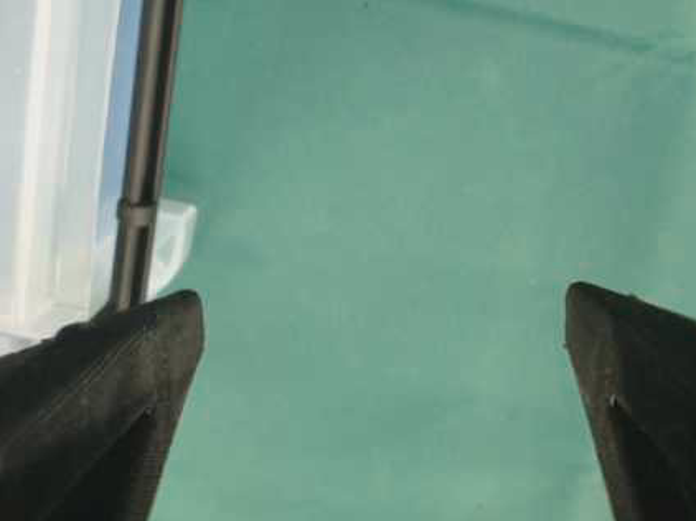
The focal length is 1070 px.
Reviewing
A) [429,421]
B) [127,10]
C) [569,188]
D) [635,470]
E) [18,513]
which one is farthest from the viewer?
[429,421]

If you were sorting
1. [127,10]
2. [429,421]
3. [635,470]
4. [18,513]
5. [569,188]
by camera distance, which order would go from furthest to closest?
[429,421] → [569,188] → [127,10] → [635,470] → [18,513]

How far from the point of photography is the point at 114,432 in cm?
13.3

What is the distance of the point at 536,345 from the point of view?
0.382m

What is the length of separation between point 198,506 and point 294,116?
0.164 meters

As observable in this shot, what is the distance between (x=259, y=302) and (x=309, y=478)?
7.5 cm

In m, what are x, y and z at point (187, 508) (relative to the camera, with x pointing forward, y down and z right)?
(0.429, 0.099, -0.064)

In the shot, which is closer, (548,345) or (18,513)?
(18,513)

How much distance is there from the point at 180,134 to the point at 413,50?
0.087 meters

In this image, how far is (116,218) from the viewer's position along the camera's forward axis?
26.5 cm

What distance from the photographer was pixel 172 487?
0.427m

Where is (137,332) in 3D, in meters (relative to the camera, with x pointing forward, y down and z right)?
(0.137, 0.009, -0.027)

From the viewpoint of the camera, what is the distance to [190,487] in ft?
1.396

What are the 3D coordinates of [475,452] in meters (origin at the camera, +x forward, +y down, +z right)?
(0.400, 0.072, 0.048)

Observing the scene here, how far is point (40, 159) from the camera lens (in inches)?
7.92

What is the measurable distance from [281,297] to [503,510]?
0.388 ft

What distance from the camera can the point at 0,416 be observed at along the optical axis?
104mm

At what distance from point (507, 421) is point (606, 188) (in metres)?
0.095

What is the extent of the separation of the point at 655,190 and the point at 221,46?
0.505 feet

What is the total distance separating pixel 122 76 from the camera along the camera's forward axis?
0.248m

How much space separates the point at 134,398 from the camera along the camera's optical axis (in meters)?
0.136

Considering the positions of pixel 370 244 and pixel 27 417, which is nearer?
pixel 27 417

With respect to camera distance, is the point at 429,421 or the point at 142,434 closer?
the point at 142,434
